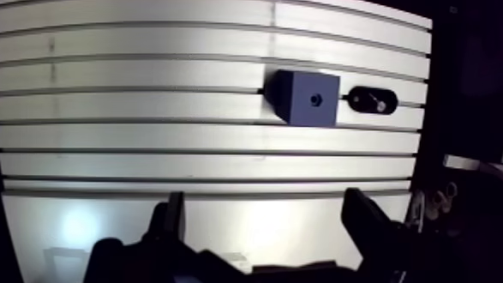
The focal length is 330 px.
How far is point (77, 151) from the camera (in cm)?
51.5
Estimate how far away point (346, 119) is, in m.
0.530
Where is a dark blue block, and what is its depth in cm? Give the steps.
Position in the image: (302, 92)
Edge pixels: (299, 125), (304, 72)
Apparent span = √((304 − 299)² + (125 − 72)²) = 53 px
Real span ≈ 7.5 cm
Distance = focal length × real span / apparent span = 330 × 7.5 / 53 = 46.7 cm
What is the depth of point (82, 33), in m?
0.452
